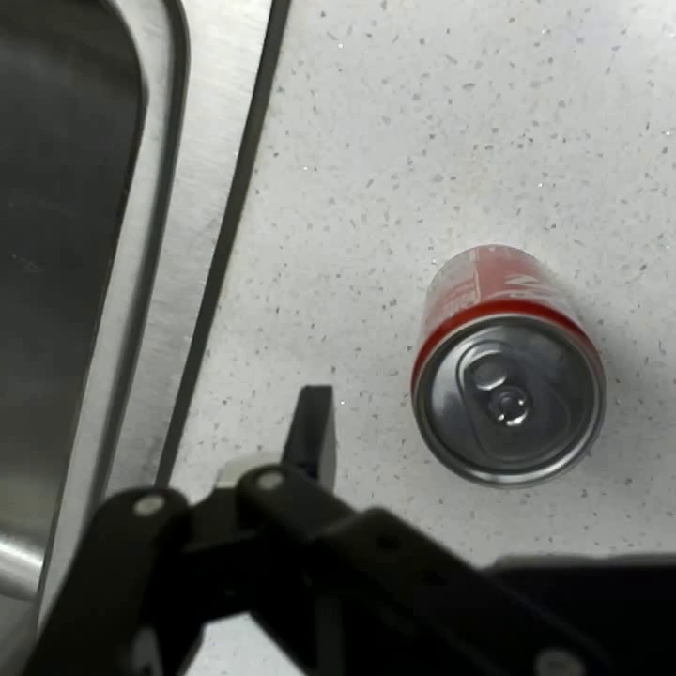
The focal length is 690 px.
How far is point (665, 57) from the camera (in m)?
0.259
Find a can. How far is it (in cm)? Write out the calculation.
Pixel: (506, 369)
Edge pixels: (418, 350), (603, 385)
Span in pixels = √((603 − 418)² + (385 − 350)²) = 188 px
Real span ≈ 5.3 cm
Distance = focal length × real span / span in pixels = 690 × 5.3 / 188 = 19.5 cm
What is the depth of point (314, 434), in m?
0.134
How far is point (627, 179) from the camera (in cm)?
27.3
